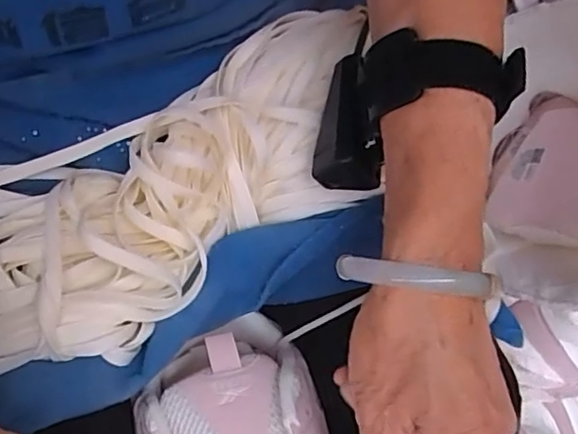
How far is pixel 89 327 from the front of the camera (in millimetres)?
293

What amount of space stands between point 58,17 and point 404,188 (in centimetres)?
17.6

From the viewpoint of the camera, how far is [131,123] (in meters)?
0.325

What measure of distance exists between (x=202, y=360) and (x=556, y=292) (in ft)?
0.650

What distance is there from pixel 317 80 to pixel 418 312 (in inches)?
6.63

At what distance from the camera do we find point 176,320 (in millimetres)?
317

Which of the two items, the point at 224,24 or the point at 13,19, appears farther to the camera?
the point at 224,24

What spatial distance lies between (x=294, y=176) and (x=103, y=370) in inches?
5.72

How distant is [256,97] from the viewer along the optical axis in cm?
33.3

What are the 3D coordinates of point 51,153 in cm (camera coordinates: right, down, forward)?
(-13.5, -3.6, 31.9)

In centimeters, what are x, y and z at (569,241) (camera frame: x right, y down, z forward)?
(14.8, 1.3, 32.3)

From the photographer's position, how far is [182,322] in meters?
0.318

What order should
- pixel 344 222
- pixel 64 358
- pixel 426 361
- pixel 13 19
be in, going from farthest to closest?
pixel 344 222 → pixel 64 358 → pixel 13 19 → pixel 426 361

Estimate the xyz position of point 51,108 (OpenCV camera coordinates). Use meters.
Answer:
(-0.134, -0.061, 0.317)

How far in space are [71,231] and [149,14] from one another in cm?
12.0

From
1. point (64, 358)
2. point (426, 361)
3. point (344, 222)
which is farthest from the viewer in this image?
point (344, 222)

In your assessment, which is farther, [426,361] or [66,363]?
[66,363]

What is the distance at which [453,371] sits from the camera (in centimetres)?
22.6

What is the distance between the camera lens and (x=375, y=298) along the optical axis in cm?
23.6

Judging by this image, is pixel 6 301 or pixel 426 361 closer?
pixel 426 361

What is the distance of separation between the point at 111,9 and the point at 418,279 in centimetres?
18.5

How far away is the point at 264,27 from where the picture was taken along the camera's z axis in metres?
0.350

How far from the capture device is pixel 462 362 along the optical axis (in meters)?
0.228
